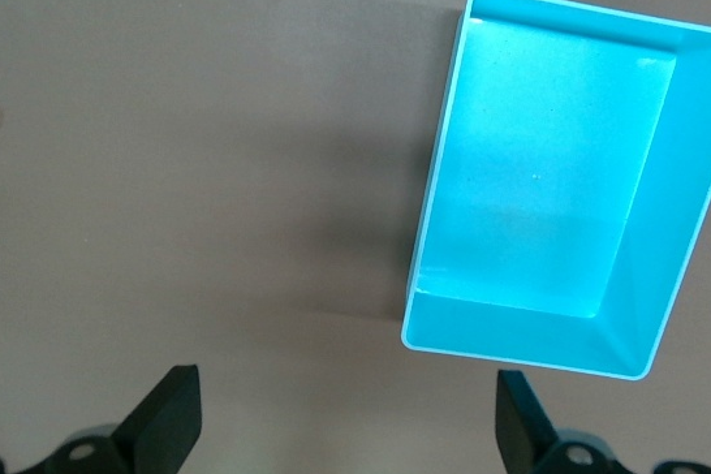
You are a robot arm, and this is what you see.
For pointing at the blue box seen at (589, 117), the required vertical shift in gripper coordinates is up.
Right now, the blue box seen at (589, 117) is 426 mm from the gripper tips.
